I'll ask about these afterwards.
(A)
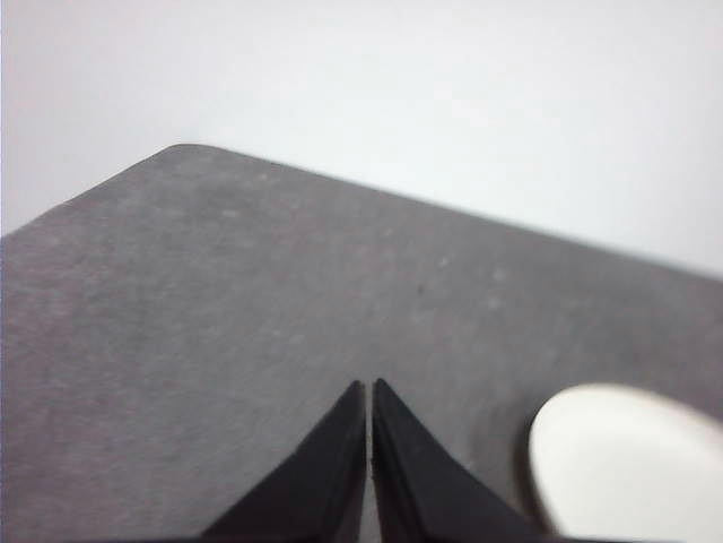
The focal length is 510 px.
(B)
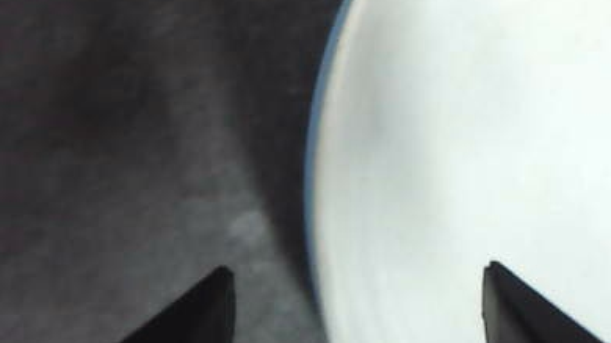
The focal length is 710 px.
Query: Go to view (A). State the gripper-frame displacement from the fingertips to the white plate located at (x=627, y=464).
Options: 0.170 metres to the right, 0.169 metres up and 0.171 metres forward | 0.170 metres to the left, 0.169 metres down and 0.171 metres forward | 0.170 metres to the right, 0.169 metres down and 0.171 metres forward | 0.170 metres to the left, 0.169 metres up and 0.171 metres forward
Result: 0.170 metres to the right, 0.169 metres down and 0.171 metres forward
